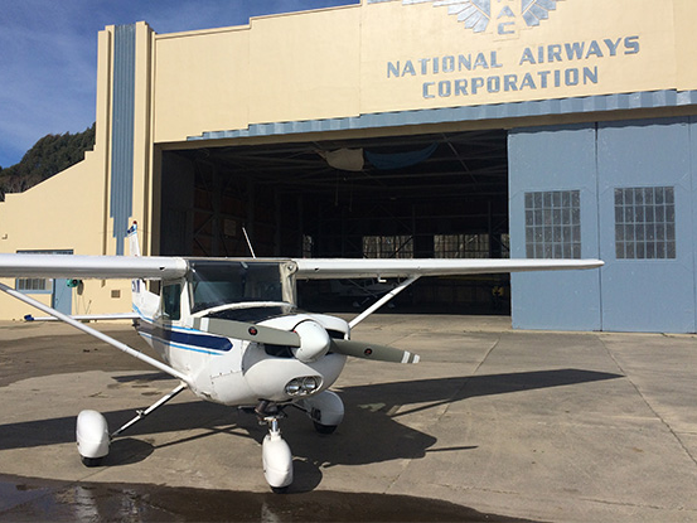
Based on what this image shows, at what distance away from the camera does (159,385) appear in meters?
9.05

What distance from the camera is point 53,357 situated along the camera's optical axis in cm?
1263

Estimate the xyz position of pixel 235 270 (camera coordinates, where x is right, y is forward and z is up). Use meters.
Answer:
(-1.18, 5.53, -0.09)

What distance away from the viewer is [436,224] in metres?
37.9

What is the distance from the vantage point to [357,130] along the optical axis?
60.2ft

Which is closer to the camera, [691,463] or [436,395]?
[691,463]

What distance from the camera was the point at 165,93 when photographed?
20.0 metres

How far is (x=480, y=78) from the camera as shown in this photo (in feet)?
54.8

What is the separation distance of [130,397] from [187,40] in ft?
51.7

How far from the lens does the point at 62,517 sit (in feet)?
13.5

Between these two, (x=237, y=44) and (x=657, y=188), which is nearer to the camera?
(x=657, y=188)

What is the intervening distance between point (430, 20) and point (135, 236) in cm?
1238

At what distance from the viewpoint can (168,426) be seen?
6.63m

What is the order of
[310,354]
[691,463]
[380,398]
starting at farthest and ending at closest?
1. [380,398]
2. [691,463]
3. [310,354]

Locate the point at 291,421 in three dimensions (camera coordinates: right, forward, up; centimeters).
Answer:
(-72, 673, -204)

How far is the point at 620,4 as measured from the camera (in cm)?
1569

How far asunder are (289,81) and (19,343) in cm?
1185

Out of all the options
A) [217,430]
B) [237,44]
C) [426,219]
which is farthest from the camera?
[426,219]

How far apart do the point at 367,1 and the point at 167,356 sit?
15369 mm

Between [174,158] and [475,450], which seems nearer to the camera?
[475,450]

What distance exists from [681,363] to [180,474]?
10.0m

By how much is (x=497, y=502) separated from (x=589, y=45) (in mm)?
15593

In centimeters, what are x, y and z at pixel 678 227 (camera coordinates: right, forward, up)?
(993, 1572, 102)
